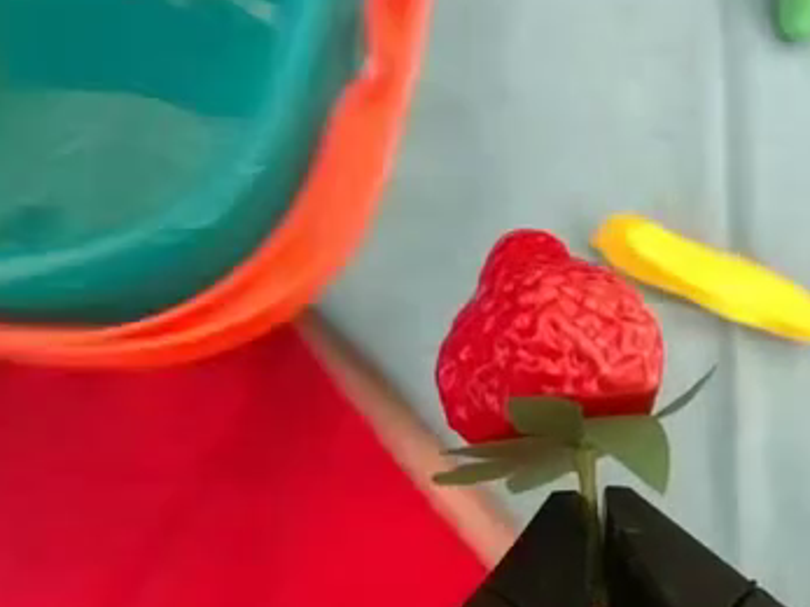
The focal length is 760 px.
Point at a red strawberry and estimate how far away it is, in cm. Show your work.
Position in the image: (554, 337)
Endpoints: (442, 346), (647, 309)
Span in the image = sqrt((647 - 442)^2 + (346 - 309)^2) = 208 px
True span: about 3.1 cm
Depth = focal length * true span / span in the image = 760 * 3.1 / 208 = 11.3 cm
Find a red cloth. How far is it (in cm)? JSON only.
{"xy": [31, 526], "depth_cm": 17.8}
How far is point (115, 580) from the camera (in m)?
0.177
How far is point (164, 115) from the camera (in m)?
0.204
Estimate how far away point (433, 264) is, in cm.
19.9
